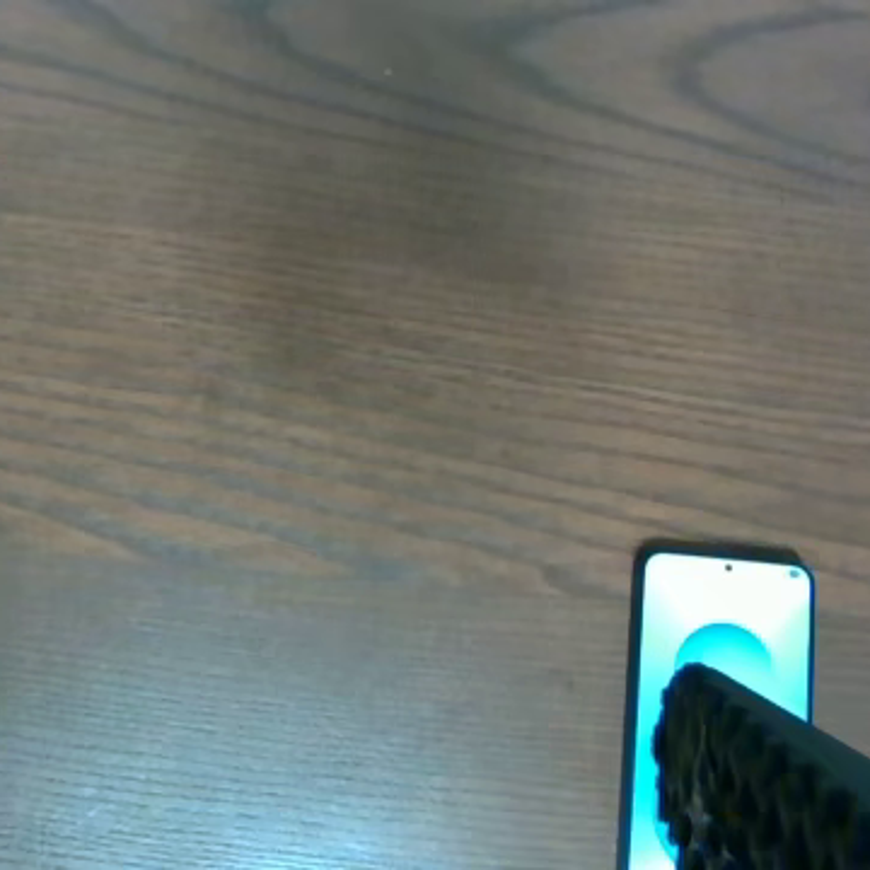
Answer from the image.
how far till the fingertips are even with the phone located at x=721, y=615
About 0.189 meters, forward only.
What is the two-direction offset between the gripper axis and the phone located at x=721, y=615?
Go 0.166 meters right and 0.137 meters down.
